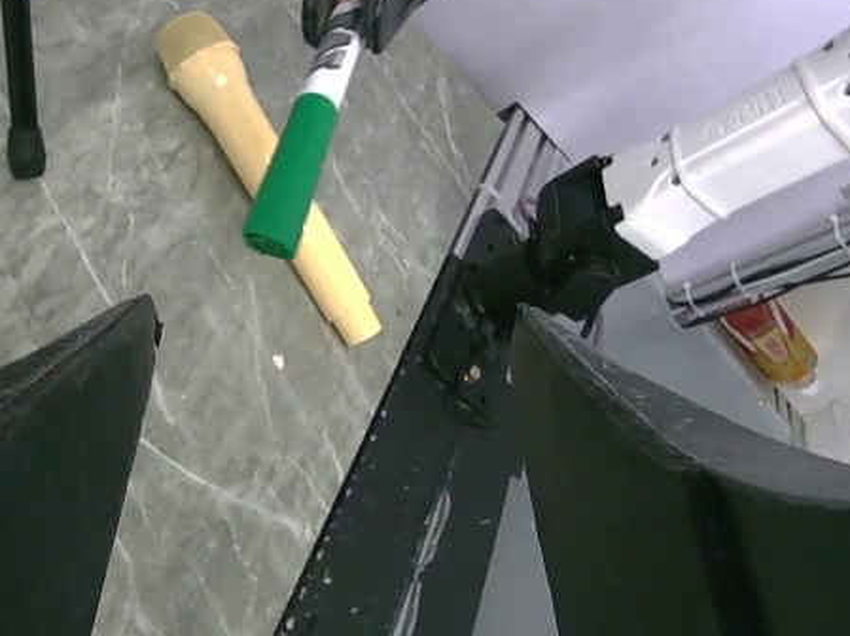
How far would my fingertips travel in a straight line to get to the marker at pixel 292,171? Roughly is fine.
That's about 3cm.

